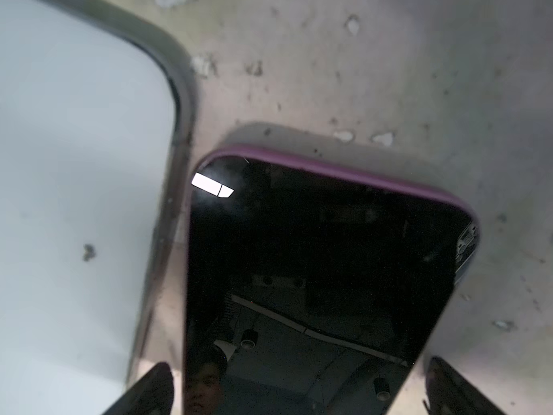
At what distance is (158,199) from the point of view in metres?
0.07

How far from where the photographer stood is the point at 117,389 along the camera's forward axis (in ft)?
0.32

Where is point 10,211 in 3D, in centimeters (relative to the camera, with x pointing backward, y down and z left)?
(-7.3, 0.1, 6.6)

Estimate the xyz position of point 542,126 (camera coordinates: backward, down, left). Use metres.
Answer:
(-0.062, -0.018, -0.064)

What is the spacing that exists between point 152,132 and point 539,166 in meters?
0.09

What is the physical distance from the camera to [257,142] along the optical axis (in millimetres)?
69

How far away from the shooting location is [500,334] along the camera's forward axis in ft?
0.27

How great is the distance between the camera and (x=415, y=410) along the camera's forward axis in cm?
10.0

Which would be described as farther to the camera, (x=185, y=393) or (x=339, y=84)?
(x=185, y=393)

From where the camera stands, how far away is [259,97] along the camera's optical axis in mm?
66

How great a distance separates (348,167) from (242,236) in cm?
3.2

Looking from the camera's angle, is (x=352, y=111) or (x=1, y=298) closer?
(x=352, y=111)

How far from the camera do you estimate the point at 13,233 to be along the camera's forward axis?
0.248 ft

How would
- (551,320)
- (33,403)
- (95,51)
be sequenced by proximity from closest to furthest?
(95,51) < (551,320) < (33,403)

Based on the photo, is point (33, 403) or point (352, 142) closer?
point (352, 142)

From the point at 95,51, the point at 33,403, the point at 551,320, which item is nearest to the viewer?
the point at 95,51

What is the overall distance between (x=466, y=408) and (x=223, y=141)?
0.295ft

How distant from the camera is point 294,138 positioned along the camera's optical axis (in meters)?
0.07

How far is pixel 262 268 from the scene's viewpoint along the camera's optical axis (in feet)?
0.25

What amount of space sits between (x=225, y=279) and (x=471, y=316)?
7.8 centimetres

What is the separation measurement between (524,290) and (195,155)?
0.338 feet

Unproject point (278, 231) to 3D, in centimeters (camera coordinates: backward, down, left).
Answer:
(-7.2, 0.6, -0.1)
